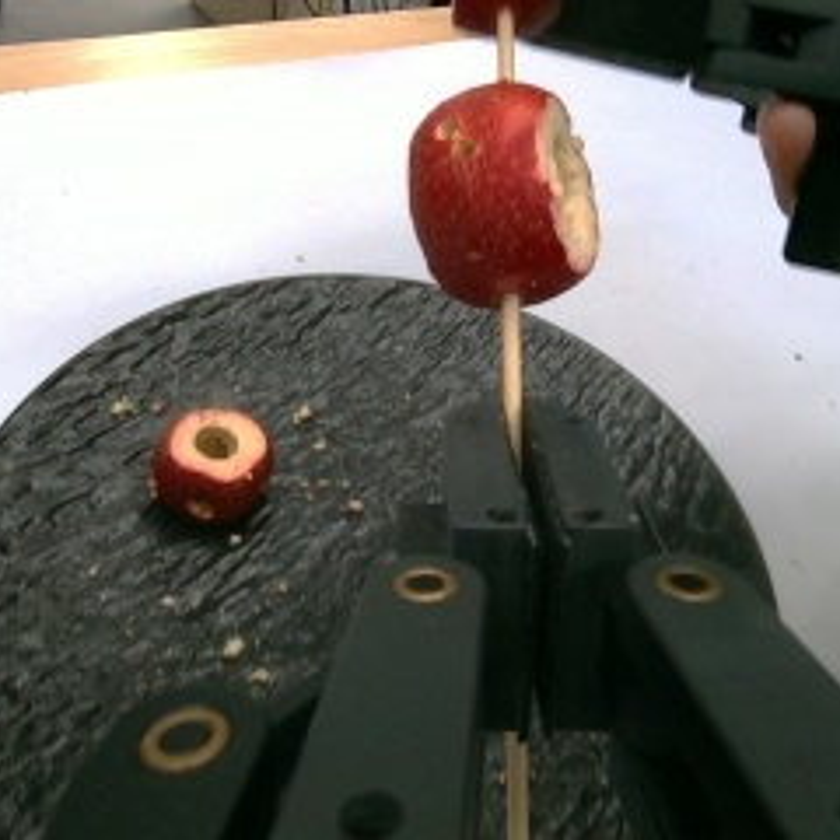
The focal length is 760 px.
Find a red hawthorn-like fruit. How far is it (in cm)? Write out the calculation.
Position in the image: (502, 211)
Edge pixels: (474, 88), (527, 302)
Size in pixels = sqrt((527 - 474)^2 + (302 - 88)^2) = 220 px
Real size: about 2.6 cm
Distance from the camera = focal length * real size / size in pixels = 760 * 2.6 / 220 = 9.0 cm
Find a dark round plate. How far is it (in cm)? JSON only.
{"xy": [92, 600], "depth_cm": 17.7}
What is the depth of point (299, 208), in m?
0.324
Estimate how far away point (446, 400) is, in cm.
24.6
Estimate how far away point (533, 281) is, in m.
0.093
